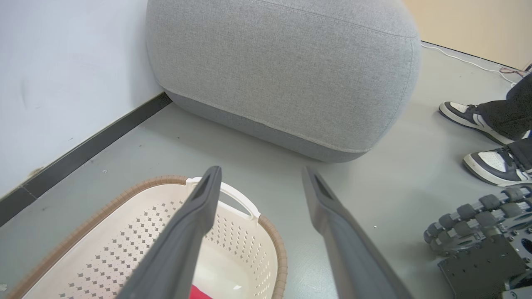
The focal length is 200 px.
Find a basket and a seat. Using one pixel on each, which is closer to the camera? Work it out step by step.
Basket: pixel (125, 237), depth ≈ 26.8 cm
Seat: pixel (282, 70), depth ≈ 34.8 cm
Depths: 26.8 < 34.8
Closer to the camera: basket
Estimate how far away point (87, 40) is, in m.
0.377
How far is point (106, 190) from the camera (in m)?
0.422
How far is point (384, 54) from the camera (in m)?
0.294
